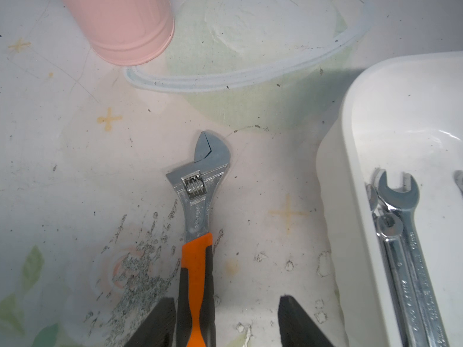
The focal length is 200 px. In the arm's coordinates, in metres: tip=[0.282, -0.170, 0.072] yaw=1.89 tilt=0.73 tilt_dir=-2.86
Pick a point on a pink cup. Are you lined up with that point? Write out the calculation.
Pink cup: at (127, 26)
Going straight down, the gripper lands at: (223, 277)
Offset right in the image ≈ -0.083 m
Offset up in the image ≈ 0.195 m
Image right, in the arm's axes = (cos(yaw), sin(yaw)) = (cos(1.89), sin(1.89)) = (-0.314, 0.949)
Image up, in the arm's axes = (-sin(yaw), cos(yaw)) = (-0.949, -0.314)
Move = offset right · image right + offset up · image up = -0.083 · (-0.314, 0.949) + 0.195 · (-0.949, -0.314) = (-0.159, -0.140) m
Goal = tip + move = (0.282, -0.170) + (-0.159, -0.140) = (0.123, -0.310) m
Distance to move = √((-0.159)² + (-0.140)²) = 0.212 m
Lined up (within 0.02 m)? 0.212 ≥ 0.02, so no
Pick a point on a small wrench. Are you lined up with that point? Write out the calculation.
Small wrench: at (399, 201)
Going straight down, the gripper lands at: (223, 277)
Offset right in the image ≈ 0.148 m
Offset up in the image ≈ 0.055 m
Image right, in the arm's axes = (cos(yaw), sin(yaw)) = (cos(1.89), sin(1.89)) = (-0.314, 0.949)
Image up, in the arm's axes = (-sin(yaw), cos(yaw)) = (-0.949, -0.314)
Move = offset right · image right + offset up · image up = 0.148 · (-0.314, 0.949) + 0.055 · (-0.949, -0.314) = (-0.099, 0.123) m
Goal = tip + move = (0.282, -0.170) + (-0.099, 0.123) = (0.183, -0.047) m
Distance to move = √((-0.099)² + 0.123²) = 0.158 m
Lined up (within 0.02 m)? 0.158 ≥ 0.02, so no
